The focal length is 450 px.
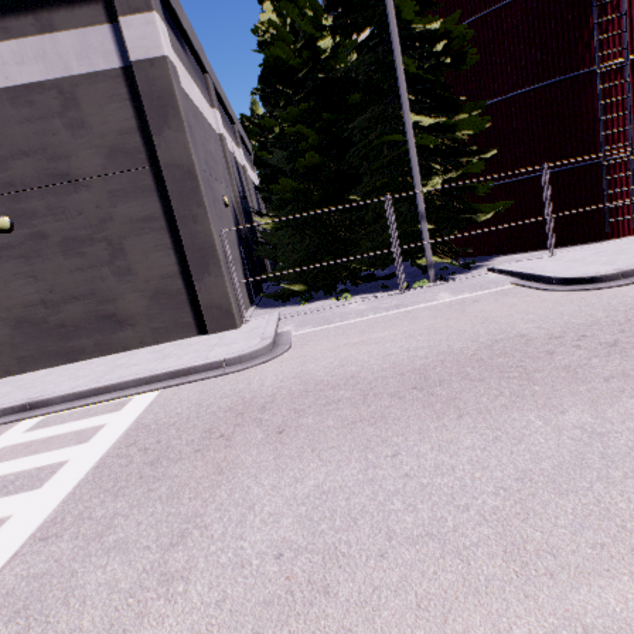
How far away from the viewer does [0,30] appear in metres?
12.7

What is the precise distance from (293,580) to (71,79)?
14.0 meters

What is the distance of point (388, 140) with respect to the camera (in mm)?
15542

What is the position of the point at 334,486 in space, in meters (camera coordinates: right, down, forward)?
(0.19, 1.75, 4.56)

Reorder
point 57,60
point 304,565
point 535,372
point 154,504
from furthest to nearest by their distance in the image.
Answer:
1. point 57,60
2. point 535,372
3. point 154,504
4. point 304,565

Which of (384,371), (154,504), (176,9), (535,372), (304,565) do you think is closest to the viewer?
(304,565)

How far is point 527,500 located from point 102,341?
13.2m

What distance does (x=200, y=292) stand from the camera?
13678 mm

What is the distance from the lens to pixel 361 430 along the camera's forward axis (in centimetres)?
568

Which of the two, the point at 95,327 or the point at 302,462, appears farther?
the point at 95,327

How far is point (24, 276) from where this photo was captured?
1367 cm

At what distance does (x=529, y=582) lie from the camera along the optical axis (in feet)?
9.26

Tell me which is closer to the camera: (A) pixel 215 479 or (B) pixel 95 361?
(A) pixel 215 479

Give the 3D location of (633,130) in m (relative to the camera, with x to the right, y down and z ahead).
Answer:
(11.37, -6.63, 15.79)

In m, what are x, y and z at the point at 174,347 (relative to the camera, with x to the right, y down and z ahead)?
(-3.95, 0.91, 13.07)

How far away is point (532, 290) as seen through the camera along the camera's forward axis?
1151 cm

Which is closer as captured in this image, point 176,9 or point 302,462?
point 302,462

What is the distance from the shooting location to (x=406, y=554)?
3.36 metres

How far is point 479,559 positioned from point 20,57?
51.0 ft

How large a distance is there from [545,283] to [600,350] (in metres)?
5.67

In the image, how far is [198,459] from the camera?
19.6ft

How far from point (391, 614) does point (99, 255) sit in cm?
1320

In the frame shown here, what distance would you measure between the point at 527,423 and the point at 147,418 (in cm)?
629
